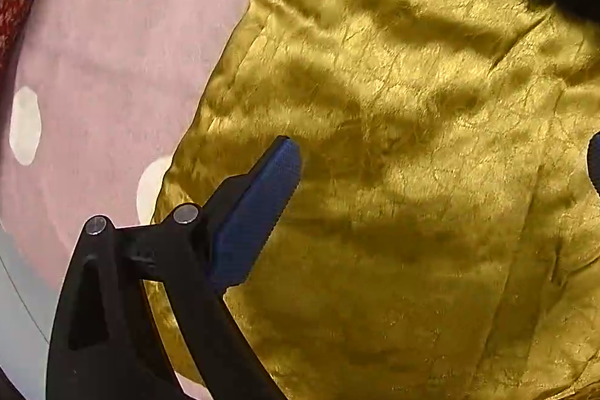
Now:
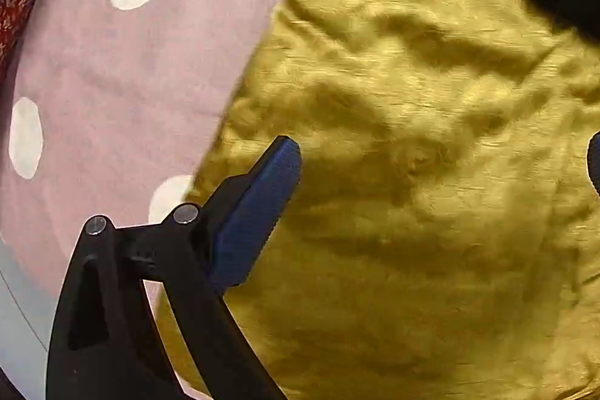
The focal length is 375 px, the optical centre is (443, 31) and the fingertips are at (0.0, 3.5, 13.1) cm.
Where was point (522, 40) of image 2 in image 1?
[498, 16]
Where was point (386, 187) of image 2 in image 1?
[358, 166]
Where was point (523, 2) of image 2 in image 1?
out of view
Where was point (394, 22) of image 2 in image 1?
out of view
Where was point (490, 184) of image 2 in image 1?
[467, 166]
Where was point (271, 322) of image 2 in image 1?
[245, 304]
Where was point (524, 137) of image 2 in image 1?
[503, 118]
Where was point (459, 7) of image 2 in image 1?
out of view
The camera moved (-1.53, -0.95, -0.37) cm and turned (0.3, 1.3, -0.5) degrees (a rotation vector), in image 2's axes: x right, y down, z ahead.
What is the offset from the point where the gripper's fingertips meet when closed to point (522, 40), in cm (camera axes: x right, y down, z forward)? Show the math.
Match in image 1: (498, 16)
Lens distortion: small
Corrected for the turn = (498, 16) rotated by (-0.3, -1.3, 0.5) degrees = (489, 18)
Shift in x = 489 − 522 = -33 px
Pixels from centre = 489 − 443 = 46 px
Depth = (focal length × move right − pixels from centre × move ahead) ÷ shift = (375 × (-1.53) − 46 × (-0.37)) ÷ (-33) = (-573.75 − (-17.02)) ÷ (-33) = -556.73 ÷ (-33) = 16.9 cm
Right of the camera = (x − centre x) × depth ÷ focal length = (522 − 443) × 16.9 ÷ 375 = 3.6 cm
Down from the camera = (y − centre y) × depth ÷ focal length = (40 − 31) × 16.9 ÷ 375 = 0.4 cm
Offset = (right, down, depth) − fingertips = (3.6, 0.4, 16.9) − (0.0, 3.5, 13.1) = (3.6, -3.1, 3.8) cm
Is that point where the fingertips would close? no
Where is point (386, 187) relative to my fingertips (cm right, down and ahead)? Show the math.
Match in image 1: (358, 166)
Lens distortion: small
Corrected for the turn = (358, 166) rotated by (-0.3, -1.3, 0.5) degrees = (348, 168)
Shift in x = 348 − 386 = -38 px
Pixels from centre = 348 − 443 = -95 px
Depth = (focal length × move right − pixels from centre × move ahead) ÷ shift = (375 × (-1.53) − (-95) × (-0.37)) ÷ (-38) = (-573.75 − 35.15) ÷ (-38) = -608.9 ÷ (-38) = 16.0 cm
Right of the camera ≈ -2.6 cm
Down from the camera ≈ 7.1 cm
Offset = (right, down, depth) − fingertips = (-2.6, 7.1, 16.0) − (0.0, 3.5, 13.1) = (-2.6, 3.6, 2.9) cm
Is that point where the fingertips would close? no
